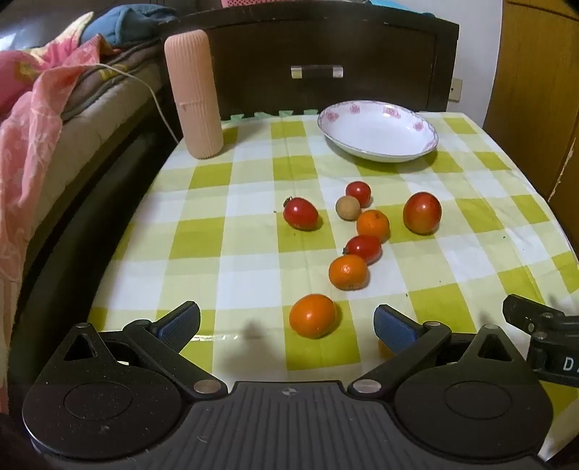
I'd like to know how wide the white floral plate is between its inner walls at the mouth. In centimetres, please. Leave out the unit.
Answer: 16.8
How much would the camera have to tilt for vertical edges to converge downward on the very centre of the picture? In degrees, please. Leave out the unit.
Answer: 42
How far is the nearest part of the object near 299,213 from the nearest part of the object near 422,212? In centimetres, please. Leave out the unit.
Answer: 9.0
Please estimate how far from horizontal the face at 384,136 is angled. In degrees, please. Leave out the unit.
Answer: 5
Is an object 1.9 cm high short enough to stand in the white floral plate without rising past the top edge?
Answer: yes
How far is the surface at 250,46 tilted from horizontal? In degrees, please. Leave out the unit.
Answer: 89
